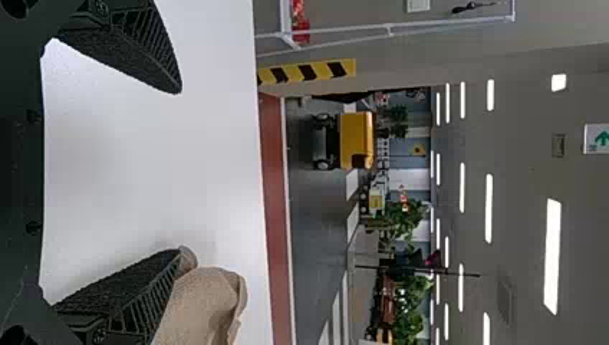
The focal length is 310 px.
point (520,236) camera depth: 432 centimetres.
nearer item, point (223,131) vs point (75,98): Point (75,98).
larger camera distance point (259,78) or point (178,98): Point (259,78).
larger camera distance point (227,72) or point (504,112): Point (504,112).
